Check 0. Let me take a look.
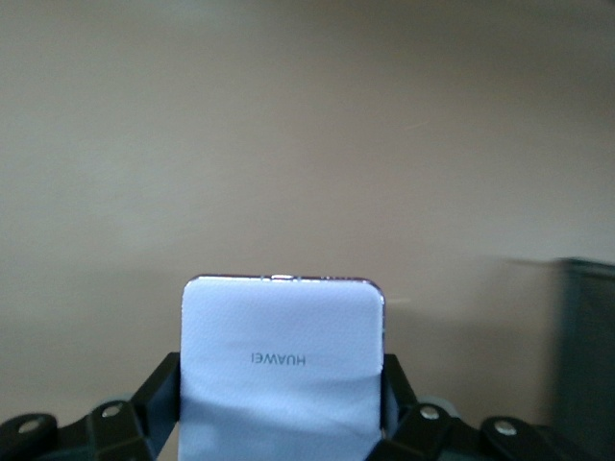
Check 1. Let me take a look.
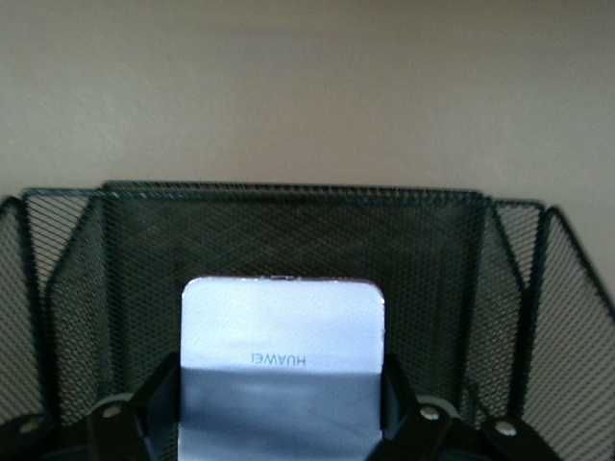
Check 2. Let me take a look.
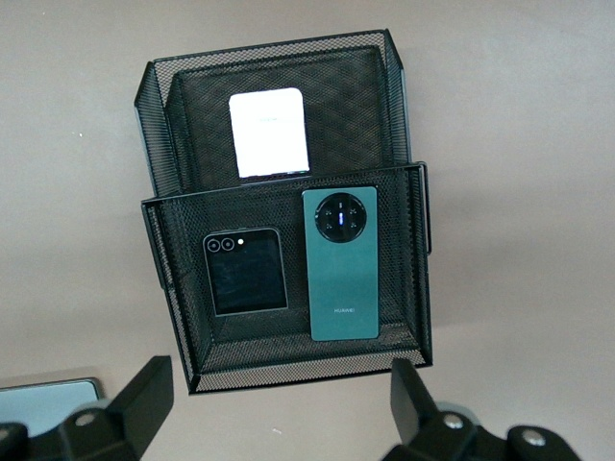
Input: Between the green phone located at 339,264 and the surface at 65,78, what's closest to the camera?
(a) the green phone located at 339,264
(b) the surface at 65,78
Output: a
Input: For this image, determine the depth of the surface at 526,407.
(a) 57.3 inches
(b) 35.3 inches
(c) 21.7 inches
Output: c
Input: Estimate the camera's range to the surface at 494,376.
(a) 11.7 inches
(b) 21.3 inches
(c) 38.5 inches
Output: b
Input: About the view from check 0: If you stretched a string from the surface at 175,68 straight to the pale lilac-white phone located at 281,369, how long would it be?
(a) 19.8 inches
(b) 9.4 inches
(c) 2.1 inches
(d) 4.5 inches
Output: b
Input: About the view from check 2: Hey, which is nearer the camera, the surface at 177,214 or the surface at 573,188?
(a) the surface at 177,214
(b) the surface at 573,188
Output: a
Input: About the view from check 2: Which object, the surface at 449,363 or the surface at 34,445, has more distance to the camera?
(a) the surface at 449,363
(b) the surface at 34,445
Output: a
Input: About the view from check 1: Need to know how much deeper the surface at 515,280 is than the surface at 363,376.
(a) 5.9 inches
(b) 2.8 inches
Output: b
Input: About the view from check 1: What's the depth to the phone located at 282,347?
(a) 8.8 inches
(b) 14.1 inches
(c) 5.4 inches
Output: c
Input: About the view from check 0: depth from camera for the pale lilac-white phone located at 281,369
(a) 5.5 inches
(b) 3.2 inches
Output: a
